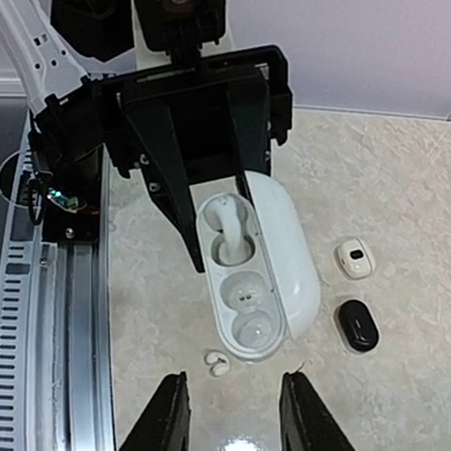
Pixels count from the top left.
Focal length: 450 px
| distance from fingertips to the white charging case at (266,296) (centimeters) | 6 |
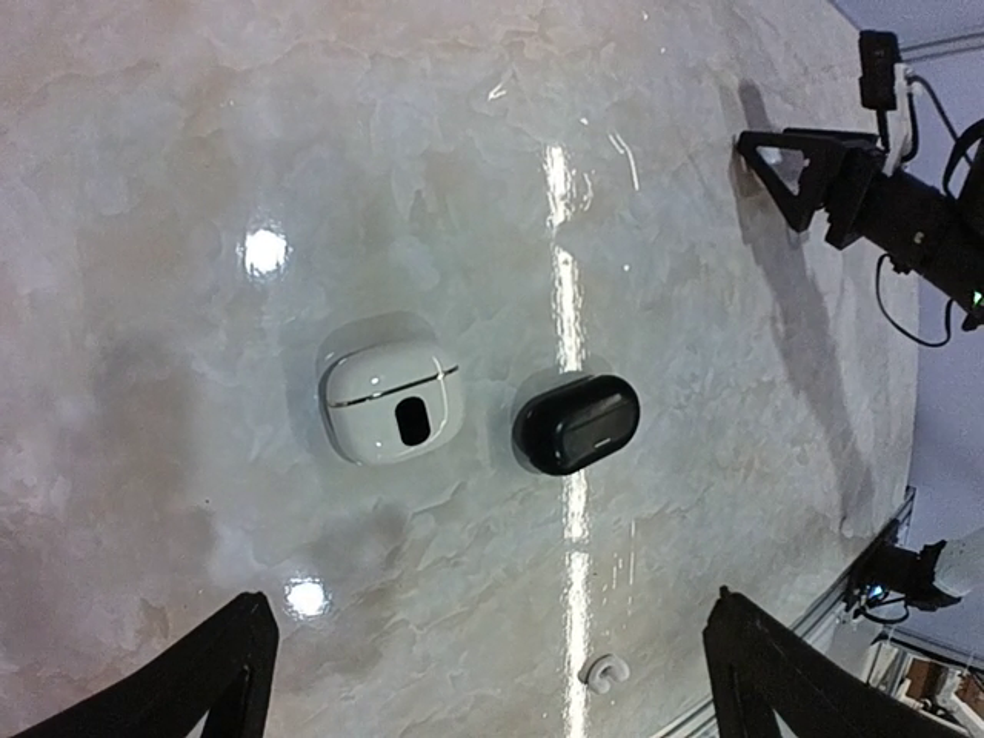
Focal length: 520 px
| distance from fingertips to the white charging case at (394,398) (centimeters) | 11 |
